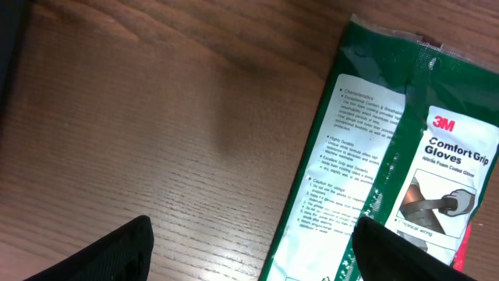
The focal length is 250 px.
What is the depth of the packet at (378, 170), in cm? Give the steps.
Actual span ≈ 13.2 cm
Edges: (306, 146), (478, 205)
Span in the image = sqrt((478 - 306)^2 + (205 - 146)^2) = 182 px
Depth = focal length * actual span / span in the image = 250 * 13.2 / 182 = 18.1 cm
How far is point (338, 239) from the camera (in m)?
0.19
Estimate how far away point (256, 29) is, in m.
0.19
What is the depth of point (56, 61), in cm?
18.7
